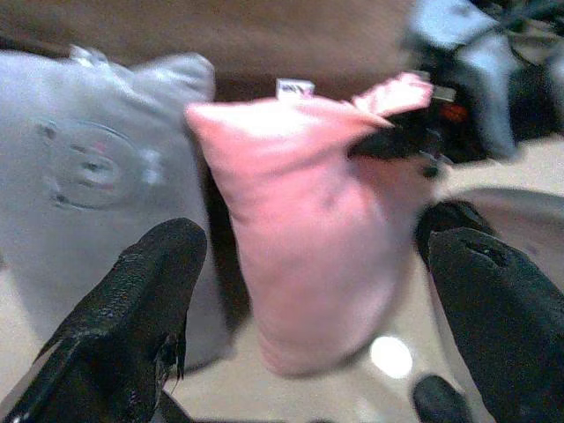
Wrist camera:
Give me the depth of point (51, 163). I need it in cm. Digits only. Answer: 28.6
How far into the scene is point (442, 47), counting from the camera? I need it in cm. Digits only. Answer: 20.6
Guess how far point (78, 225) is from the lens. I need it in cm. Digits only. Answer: 30.7
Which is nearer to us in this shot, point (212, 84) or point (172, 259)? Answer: point (172, 259)
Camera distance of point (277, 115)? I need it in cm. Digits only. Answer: 31.7
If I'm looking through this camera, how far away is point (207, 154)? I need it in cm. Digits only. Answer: 33.3
